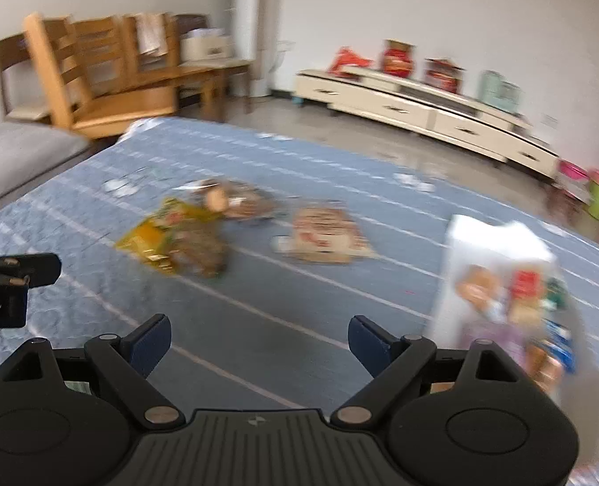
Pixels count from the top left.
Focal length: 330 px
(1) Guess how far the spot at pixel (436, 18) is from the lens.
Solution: ~193.9 cm
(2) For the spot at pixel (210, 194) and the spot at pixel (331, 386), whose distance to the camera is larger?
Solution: the spot at pixel (210, 194)
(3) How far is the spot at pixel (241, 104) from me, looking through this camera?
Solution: ~250.2 cm
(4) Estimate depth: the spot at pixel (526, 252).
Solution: ~36.6 cm
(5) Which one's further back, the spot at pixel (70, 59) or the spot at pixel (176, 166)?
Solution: the spot at pixel (70, 59)
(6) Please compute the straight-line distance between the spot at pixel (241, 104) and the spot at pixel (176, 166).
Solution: ~227.7 cm
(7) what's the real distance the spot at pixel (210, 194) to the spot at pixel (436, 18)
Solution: ~256.8 cm
